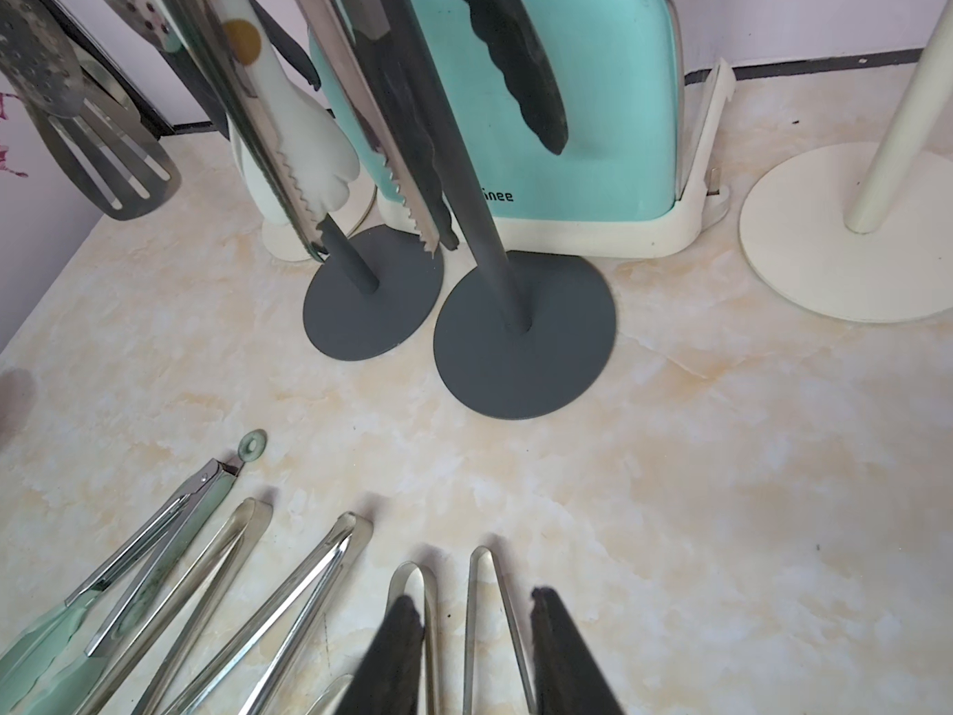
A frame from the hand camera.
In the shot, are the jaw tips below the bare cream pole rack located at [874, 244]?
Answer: Yes.
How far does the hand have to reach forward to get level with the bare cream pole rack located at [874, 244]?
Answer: 9.1 inches.
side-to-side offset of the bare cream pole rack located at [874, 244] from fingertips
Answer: Right: 9.9 inches.
